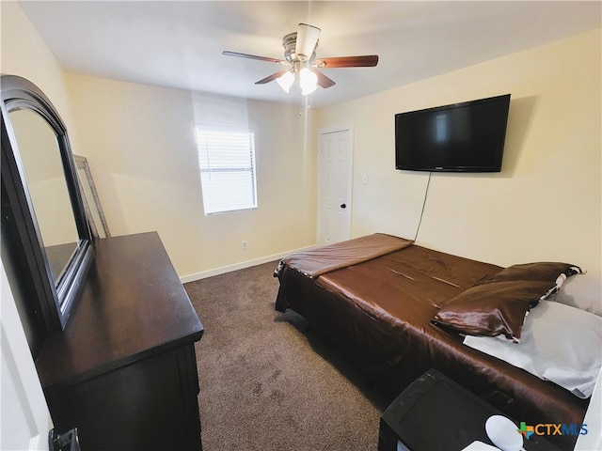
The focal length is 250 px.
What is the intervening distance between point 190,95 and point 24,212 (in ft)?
8.91

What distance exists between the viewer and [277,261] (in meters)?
4.04

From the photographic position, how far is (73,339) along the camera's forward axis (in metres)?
0.83

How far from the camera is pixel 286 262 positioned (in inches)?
94.0

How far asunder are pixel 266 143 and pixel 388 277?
8.32 ft

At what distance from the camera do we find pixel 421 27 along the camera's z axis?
1.63 meters

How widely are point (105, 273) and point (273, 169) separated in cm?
270

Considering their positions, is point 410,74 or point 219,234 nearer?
point 410,74

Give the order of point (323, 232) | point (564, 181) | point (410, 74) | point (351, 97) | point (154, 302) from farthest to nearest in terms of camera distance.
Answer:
point (323, 232), point (351, 97), point (410, 74), point (564, 181), point (154, 302)

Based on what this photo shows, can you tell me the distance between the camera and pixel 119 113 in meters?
2.62

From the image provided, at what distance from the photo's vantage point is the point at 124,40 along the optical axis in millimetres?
1762

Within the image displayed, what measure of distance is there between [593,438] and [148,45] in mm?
2751

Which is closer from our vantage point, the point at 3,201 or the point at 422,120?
the point at 3,201

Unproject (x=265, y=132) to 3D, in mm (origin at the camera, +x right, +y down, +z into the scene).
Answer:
(-501, -1331, 3562)

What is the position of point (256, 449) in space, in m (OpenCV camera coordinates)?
(-0.24, 1.23, 1.37)

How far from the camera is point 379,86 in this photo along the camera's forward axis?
9.36ft

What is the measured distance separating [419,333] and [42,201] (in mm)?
1900

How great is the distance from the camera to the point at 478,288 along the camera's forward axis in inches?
61.1

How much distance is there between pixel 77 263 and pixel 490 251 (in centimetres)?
315

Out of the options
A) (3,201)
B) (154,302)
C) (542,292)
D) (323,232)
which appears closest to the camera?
(3,201)

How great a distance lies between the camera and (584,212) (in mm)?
1846

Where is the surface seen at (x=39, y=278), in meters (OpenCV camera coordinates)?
(-0.80, 0.16, 0.77)

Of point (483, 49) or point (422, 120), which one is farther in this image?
point (422, 120)
